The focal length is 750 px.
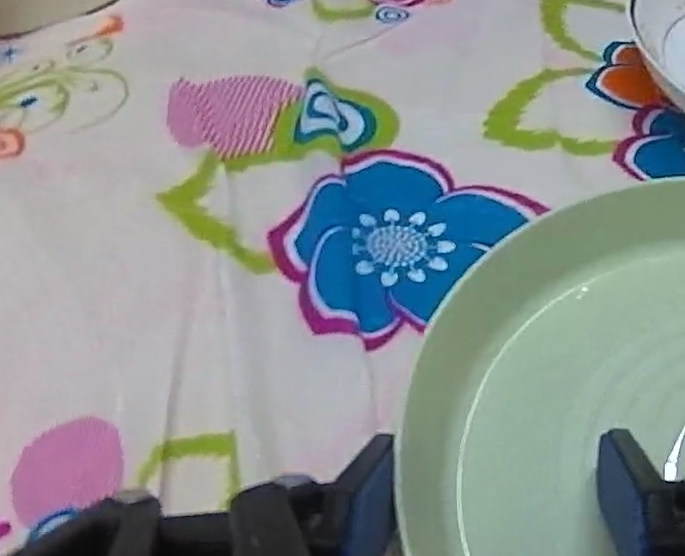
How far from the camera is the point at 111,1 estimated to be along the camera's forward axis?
35.7 cm

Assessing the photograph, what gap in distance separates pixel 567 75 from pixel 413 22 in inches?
2.99

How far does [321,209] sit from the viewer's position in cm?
23.2

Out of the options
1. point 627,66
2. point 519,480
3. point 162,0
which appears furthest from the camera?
point 162,0

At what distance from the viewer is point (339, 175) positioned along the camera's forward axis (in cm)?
24.2

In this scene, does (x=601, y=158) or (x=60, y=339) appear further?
(x=601, y=158)

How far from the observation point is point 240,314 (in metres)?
0.205

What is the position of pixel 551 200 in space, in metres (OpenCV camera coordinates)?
(0.065, -0.024, 0.226)

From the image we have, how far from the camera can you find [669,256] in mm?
178

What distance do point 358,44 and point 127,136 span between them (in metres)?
0.103

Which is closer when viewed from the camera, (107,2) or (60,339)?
(60,339)

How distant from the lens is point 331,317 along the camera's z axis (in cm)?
20.1

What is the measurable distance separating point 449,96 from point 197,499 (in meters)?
0.173

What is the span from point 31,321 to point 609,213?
0.547 feet

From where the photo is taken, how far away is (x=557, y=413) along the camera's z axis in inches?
6.23

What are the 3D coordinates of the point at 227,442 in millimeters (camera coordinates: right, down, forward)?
(-29, 39, 177)

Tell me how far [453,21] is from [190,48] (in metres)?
0.116

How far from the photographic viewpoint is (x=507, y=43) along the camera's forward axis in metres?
0.295

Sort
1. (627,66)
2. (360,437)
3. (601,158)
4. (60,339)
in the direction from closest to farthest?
(360,437) → (60,339) → (601,158) → (627,66)

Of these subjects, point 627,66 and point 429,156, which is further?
point 627,66

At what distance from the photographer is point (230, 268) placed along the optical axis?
0.218 metres

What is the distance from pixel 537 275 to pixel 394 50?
6.12 inches

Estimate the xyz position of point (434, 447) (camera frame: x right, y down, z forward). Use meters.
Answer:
(0.018, 0.035, 0.152)
